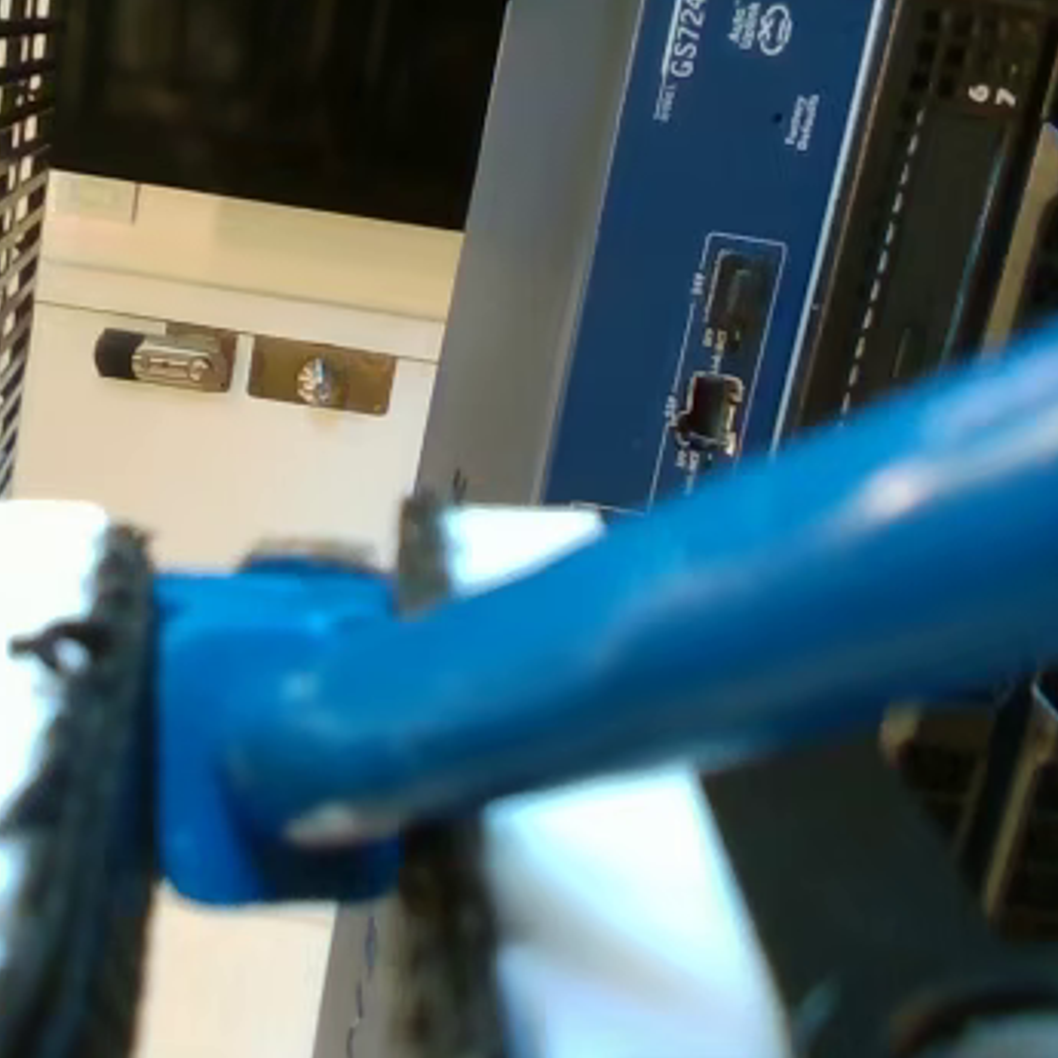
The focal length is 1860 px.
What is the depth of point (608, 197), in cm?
36.3
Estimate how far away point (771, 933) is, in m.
0.072
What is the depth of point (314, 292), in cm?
309.1
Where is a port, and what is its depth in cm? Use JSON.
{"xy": [740, 280], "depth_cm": 36.8}
